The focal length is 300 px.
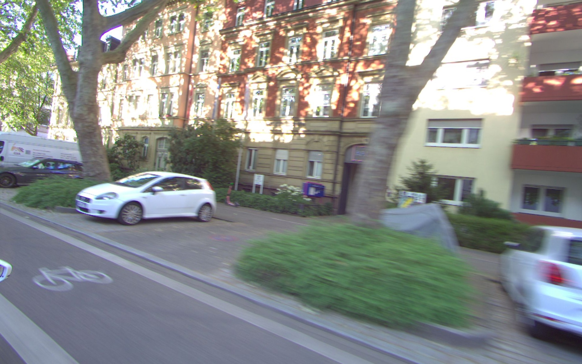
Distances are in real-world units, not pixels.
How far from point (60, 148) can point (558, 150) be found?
23.9 metres

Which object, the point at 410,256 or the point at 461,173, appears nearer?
the point at 410,256

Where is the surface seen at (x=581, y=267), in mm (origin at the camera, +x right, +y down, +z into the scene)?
(3395, 871, 3506)

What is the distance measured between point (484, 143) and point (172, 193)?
44.8 feet

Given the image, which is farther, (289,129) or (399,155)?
(289,129)

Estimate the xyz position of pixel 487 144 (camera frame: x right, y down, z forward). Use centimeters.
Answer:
(903, -202, 1383)

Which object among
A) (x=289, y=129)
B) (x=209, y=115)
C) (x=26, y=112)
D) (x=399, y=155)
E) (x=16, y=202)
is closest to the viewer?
(x=399, y=155)

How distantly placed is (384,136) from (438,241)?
3091mm

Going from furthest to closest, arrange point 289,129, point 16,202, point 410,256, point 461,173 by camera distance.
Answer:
point 289,129 → point 461,173 → point 16,202 → point 410,256

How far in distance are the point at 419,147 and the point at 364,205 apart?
11239mm

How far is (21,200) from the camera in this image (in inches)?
375

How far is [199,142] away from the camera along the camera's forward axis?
61.8ft

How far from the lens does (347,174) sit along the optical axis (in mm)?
18267

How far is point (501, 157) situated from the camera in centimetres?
1355

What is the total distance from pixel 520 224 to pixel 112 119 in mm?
34057

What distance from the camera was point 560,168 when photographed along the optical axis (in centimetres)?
1190

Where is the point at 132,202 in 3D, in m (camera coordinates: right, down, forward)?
(-4.41, 0.33, 8.25)

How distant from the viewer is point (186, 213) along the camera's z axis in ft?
31.2

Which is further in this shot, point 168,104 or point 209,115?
point 168,104

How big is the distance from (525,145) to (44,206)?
17.7 metres

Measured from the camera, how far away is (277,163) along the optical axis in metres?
19.9

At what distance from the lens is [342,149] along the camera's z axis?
17485mm

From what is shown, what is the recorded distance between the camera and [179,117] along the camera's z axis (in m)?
24.3
